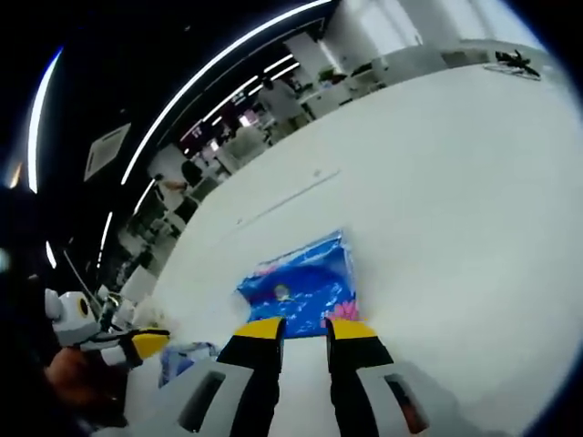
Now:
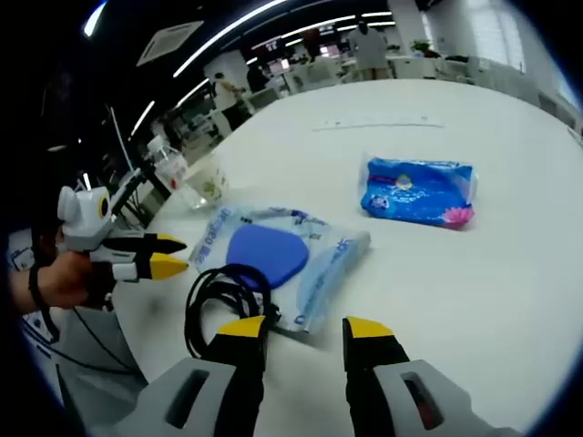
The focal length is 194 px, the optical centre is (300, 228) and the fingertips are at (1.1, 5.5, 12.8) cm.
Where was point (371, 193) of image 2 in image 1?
[254, 315]
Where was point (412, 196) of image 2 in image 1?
[294, 304]
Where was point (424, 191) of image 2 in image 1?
[306, 292]
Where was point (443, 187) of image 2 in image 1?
[323, 279]
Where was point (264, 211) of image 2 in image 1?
[189, 347]
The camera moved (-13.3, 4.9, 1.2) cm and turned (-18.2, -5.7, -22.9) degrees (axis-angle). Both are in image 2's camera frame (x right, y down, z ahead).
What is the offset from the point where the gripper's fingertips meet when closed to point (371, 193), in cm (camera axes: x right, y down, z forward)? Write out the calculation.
Match in image 1: (254, 315)
Lens distortion: too large to triangulate
Estimated depth ≈ 20.9 cm
Right of the camera ≈ 8.1 cm
Down from the camera ≈ -4.0 cm
From the fingertips = (right, down, depth) - fingertips = (8.1, -4.0, 20.9) - (1.1, 5.5, 12.8) = (7.0, -9.5, 8.1) cm
Would the fingertips close on that exact spot? no
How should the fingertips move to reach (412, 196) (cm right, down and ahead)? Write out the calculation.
Match in image 1: (294, 304)
Lens distortion: too large to triangulate
Estimated depth ≈ 18.8 cm
Right of the camera ≈ 12.5 cm
Down from the camera ≈ -3.6 cm
From the fingertips = (right, down, depth) - fingertips = (12.5, -3.6, 18.8) - (1.1, 5.5, 12.8) = (11.4, -9.1, 6.0) cm
Would the fingertips close on that exact spot? no
